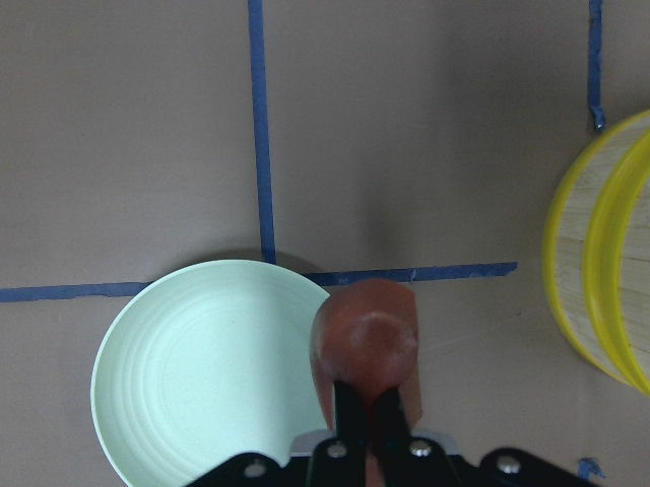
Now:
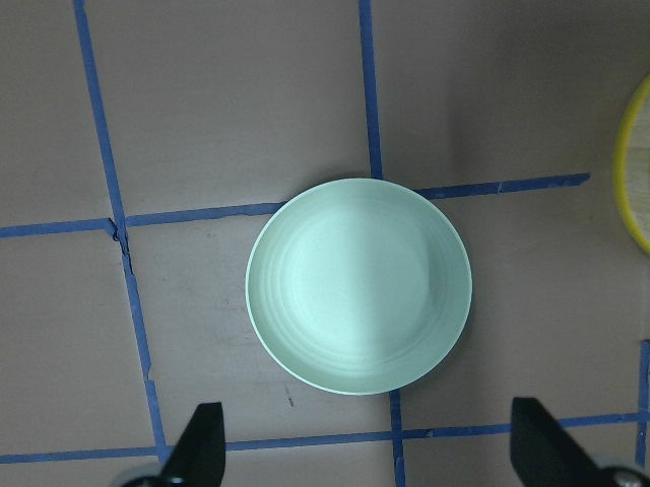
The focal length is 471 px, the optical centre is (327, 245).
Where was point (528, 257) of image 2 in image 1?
[447, 358]
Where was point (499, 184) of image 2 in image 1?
[413, 270]
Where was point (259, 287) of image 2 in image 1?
[113, 389]
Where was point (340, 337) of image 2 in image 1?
[218, 451]
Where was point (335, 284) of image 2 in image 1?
[213, 385]
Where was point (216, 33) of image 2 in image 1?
[77, 77]
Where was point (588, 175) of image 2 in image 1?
[515, 264]
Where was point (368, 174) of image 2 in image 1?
[258, 252]
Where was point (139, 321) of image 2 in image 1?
out of view
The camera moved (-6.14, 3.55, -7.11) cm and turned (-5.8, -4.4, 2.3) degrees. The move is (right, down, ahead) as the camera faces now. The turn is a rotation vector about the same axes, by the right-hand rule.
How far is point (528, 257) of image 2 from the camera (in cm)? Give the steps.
Match in image 1: (447, 358)
Lens distortion: small
Without the rotation = (447, 358) rotated by (5.8, 4.4, -2.3) degrees = (487, 305)
Shift in y = 305 - 257 = 48 px
Pixels from centre = 305 - 245 = 60 px
Depth = (focal length × move down - pixels from centre × move ahead) / shift = (471 × 3.55 - 60 × (-7.11)) / 48 = (1672.05 - (-426.6)) / 48 = 2098.65 / 48 = 43.7 cm
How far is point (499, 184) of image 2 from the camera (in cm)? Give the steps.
Match in image 1: (413, 270)
Lens distortion: small
Without the rotation = (413, 270) rotated by (5.8, 4.4, -2.3) degrees = (451, 218)
Shift in x = 451 - 499 = -48 px
Pixels from centre = 451 - 327 = 124 px
Depth = (focal length × move right - pixels from centre × move ahead) / shift = (471 × (-6.14) - 124 × (-7.11)) / (-48) = (-2891.94 - (-881.64)) / (-48) = -2010.3 / (-48) = 41.9 cm
